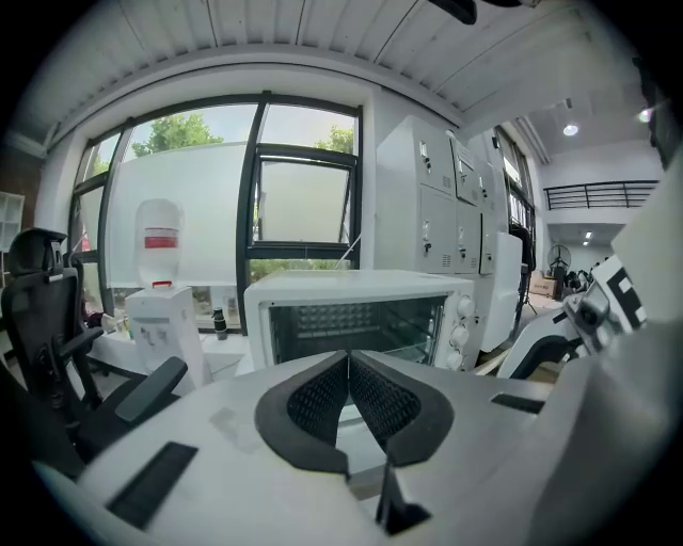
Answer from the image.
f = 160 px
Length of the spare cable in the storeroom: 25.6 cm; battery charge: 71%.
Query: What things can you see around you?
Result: I can see a white toaster oven, a water dispenser with a large bottle, a black office chair, grey lockers, windows, a standing fan and my own gripper.
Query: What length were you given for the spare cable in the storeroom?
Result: 25.6 cm
Query: Camera-to-point [368, 205] range?
Result: Roughly 117.6 cm
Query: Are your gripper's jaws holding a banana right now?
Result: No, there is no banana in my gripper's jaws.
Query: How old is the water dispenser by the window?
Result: I can't tell its age from a photo.
Query: Estimate how far from the lens the oven located at [363, 315] is.
Result: Roughly 50.1 cm
